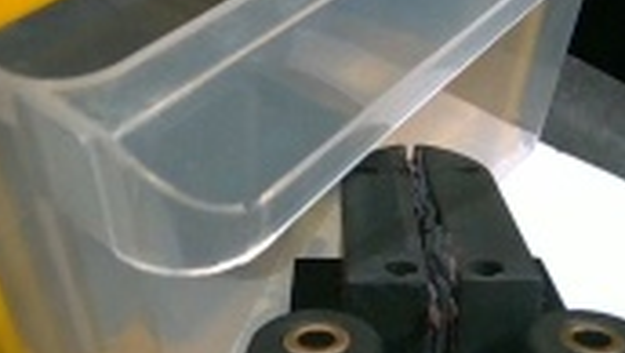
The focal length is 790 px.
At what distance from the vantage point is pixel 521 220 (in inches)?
17.82

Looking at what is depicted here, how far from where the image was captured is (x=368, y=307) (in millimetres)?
83

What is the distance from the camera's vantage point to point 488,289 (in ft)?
0.268

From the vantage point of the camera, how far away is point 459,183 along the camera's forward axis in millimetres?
112

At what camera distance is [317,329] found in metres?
0.077
